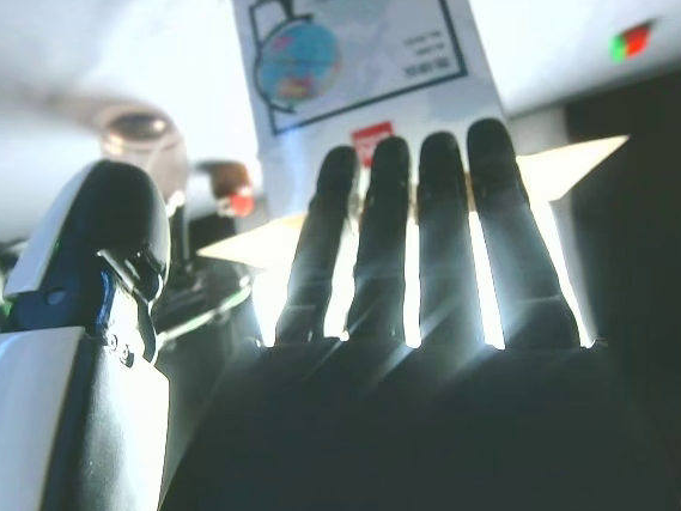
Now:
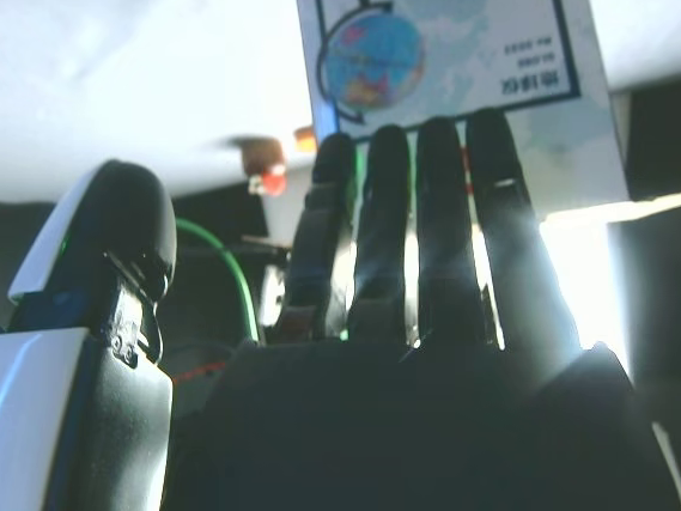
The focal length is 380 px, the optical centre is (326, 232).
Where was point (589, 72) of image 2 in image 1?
[473, 55]
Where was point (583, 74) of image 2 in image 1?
[468, 57]
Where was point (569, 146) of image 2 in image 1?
[462, 115]
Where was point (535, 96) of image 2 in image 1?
[432, 78]
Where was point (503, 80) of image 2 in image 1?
[404, 68]
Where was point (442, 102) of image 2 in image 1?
[357, 89]
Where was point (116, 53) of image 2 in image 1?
[83, 76]
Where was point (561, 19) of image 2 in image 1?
[448, 16]
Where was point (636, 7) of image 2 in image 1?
[539, 19]
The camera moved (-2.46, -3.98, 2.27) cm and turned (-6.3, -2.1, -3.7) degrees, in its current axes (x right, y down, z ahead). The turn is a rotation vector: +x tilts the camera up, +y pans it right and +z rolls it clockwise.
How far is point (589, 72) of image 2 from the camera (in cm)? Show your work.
Match in image 1: (473, 55)
Lens distortion: too large to triangulate
Depth by eye ≈ 16.4 cm
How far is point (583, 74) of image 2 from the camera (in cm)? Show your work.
Match in image 1: (468, 57)
Lens distortion: too large to triangulate
Depth by eye ≈ 16.5 cm
